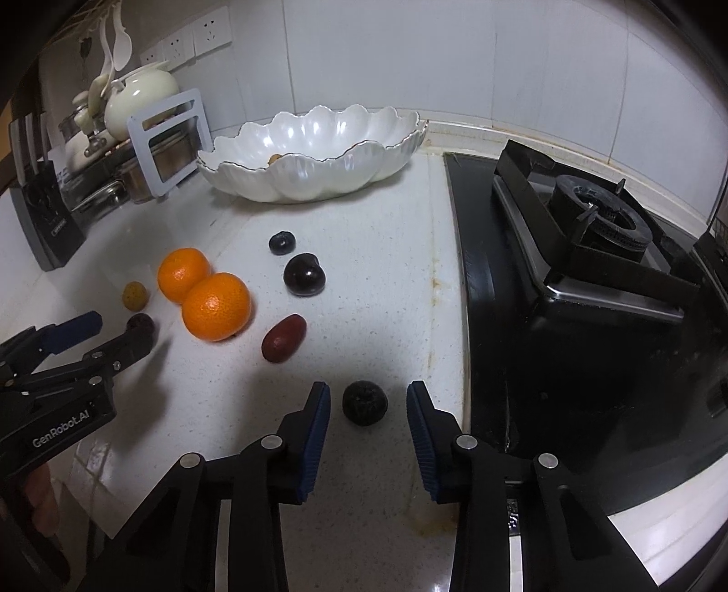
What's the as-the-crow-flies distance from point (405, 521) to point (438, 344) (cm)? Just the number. 10
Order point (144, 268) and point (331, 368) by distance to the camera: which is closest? point (331, 368)
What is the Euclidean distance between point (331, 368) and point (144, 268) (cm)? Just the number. 25
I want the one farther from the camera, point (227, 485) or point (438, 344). point (438, 344)
